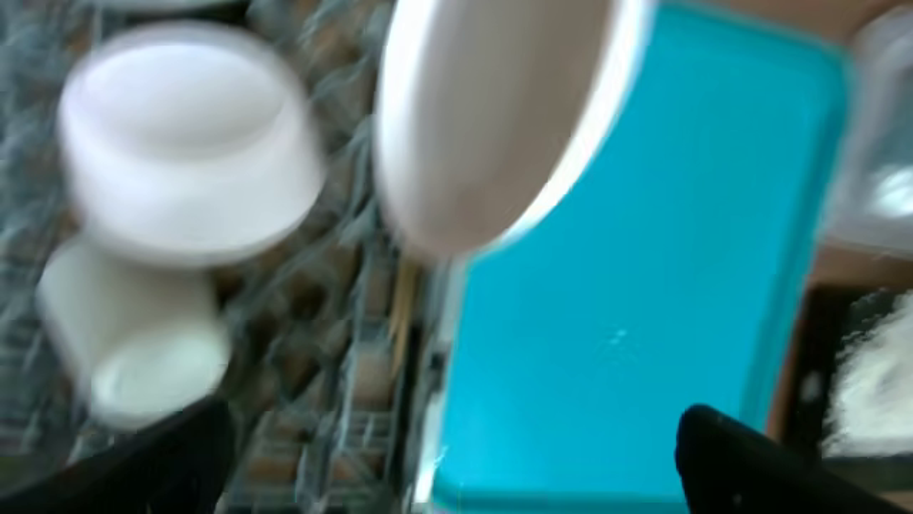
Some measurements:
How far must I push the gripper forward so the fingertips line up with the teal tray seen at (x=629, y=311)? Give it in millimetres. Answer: 250
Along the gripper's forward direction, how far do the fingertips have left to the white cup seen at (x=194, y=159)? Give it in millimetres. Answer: 118
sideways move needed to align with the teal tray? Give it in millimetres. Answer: 141 to the right
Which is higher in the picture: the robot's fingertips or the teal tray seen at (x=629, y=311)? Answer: the teal tray seen at (x=629, y=311)
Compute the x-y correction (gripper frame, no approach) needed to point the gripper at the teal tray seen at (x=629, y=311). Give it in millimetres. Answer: 141 to the right / 133 down
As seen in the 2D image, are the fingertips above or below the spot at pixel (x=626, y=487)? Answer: above
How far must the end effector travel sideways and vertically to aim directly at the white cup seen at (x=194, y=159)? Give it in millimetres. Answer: 108 to the left / 25 up
